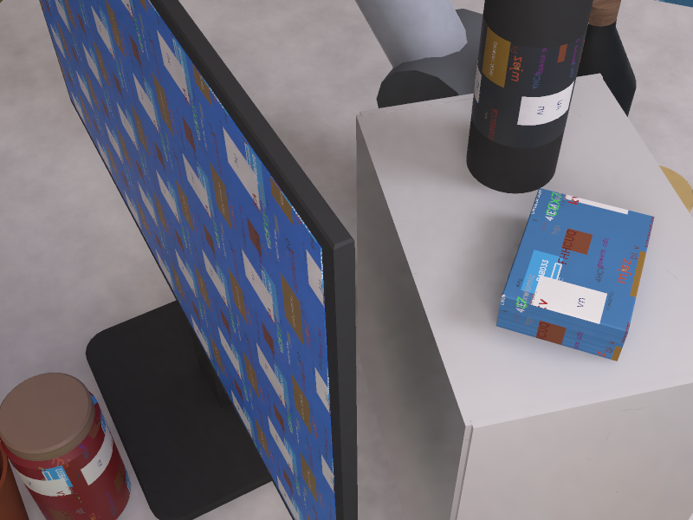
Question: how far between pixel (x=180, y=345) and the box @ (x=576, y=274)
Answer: Around 463 millimetres

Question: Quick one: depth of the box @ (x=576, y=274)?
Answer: Around 510 millimetres

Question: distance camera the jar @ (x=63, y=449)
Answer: Around 655 millimetres

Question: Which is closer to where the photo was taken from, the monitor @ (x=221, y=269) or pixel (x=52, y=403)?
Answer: The monitor @ (x=221, y=269)

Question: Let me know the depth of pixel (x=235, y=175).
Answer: Around 380 millimetres

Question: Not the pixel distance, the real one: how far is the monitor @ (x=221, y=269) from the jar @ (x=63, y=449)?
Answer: Around 248 millimetres

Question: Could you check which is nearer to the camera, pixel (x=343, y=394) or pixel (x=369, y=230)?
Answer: Pixel (x=343, y=394)

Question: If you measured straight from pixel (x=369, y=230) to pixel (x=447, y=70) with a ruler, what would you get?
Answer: Around 199 millimetres

